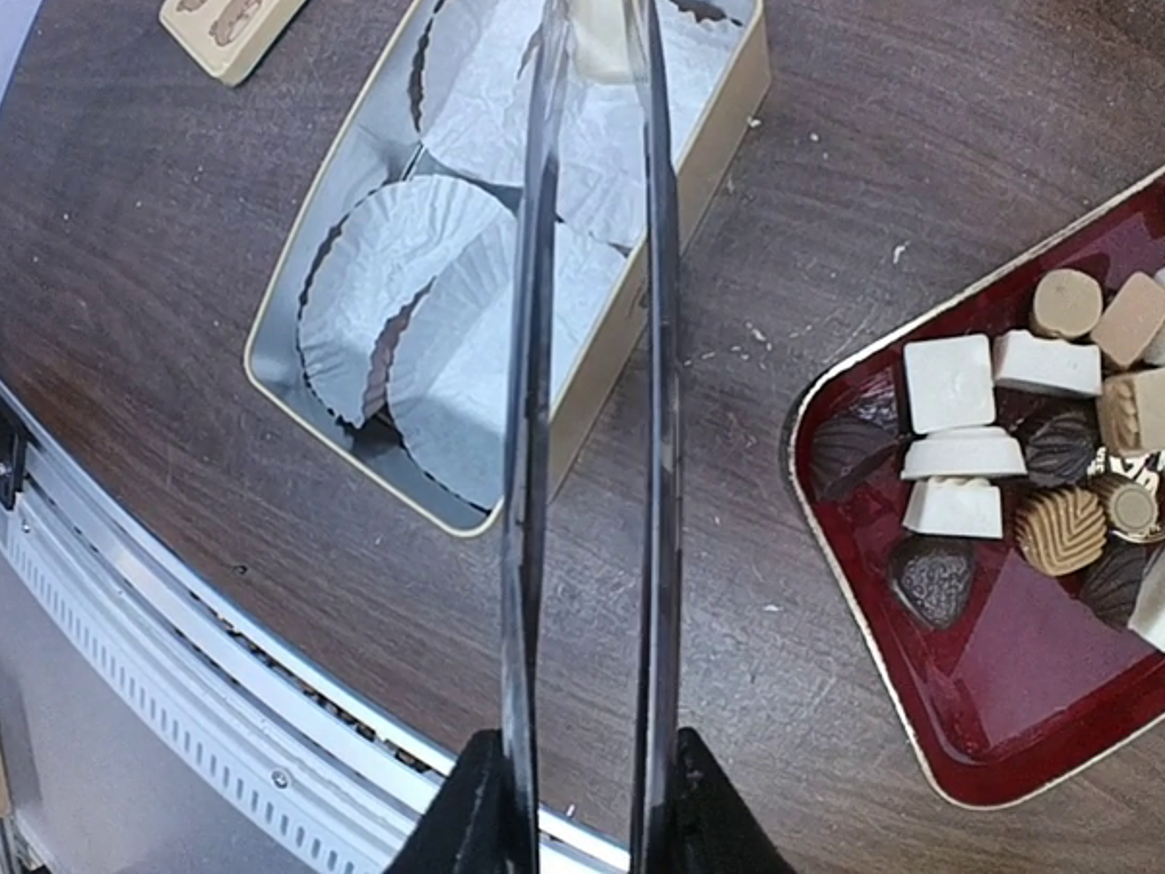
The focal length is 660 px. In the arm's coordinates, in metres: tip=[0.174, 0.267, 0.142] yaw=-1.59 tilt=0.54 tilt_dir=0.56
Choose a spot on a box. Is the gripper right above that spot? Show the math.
Box: pixel (378, 136)
Where the gripper would land: (707, 573)
Offset right in the picture ≈ -0.111 m
Offset up in the picture ≈ 0.160 m
Picture right, in the arm's axes = (cos(yaw), sin(yaw)) = (cos(-1.59), sin(-1.59)) = (-0.019, -1.000)
Picture up, in the arm's axes = (-sin(yaw), cos(yaw)) = (1.000, -0.019)
Move = offset right × picture right + offset up × picture up = -0.111 × (-0.019, -1.000) + 0.160 × (1.000, -0.019) = (0.162, 0.108) m
Target = tip + move = (0.174, 0.267) + (0.162, 0.108) = (0.336, 0.375) m
Distance to move = √(0.162² + 0.108²) = 0.195 m
Lined up (within 0.02 m)? 0.195 ≥ 0.02, so no
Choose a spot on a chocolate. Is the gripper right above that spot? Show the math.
Chocolate: pixel (929, 568)
Where the gripper would land: (707, 573)
Offset right in the picture ≈ 0.073 m
Offset up in the picture ≈ 0.005 m
Picture right, in the arm's axes = (cos(yaw), sin(yaw)) = (cos(-1.59), sin(-1.59)) = (-0.019, -1.000)
Picture up, in the arm's axes = (-sin(yaw), cos(yaw)) = (1.000, -0.019)
Move = offset right × picture right + offset up × picture up = 0.073 × (-0.019, -1.000) + 0.005 × (1.000, -0.019) = (0.004, -0.073) m
Target = tip + move = (0.174, 0.267) + (0.004, -0.073) = (0.178, 0.194) m
Distance to move = √(0.004² + (-0.073)²) = 0.073 m
Lined up (within 0.02 m)? 0.073 ≥ 0.02, so no
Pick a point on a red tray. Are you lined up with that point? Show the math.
Red tray: pixel (1012, 698)
Where the gripper would land: (707, 573)
Offset right in the picture ≈ 0.114 m
Offset up in the picture ≈ -0.049 m
Picture right, in the arm's axes = (cos(yaw), sin(yaw)) = (cos(-1.59), sin(-1.59)) = (-0.019, -1.000)
Picture up, in the arm's axes = (-sin(yaw), cos(yaw)) = (1.000, -0.019)
Move = offset right × picture right + offset up × picture up = 0.114 × (-0.019, -1.000) + (-0.049) × (1.000, -0.019) = (-0.051, -0.113) m
Target = tip + move = (0.174, 0.267) + (-0.051, -0.113) = (0.123, 0.154) m
Distance to move = √((-0.051)² + (-0.113)²) = 0.124 m
Lined up (within 0.02 m)? 0.124 ≥ 0.02, so no
